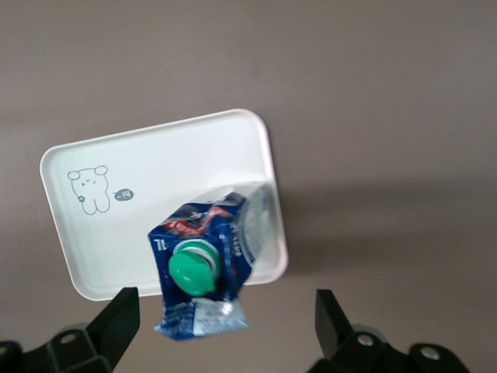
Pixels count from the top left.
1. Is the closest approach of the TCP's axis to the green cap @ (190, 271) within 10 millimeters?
no
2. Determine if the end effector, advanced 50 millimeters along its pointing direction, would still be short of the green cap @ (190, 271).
no
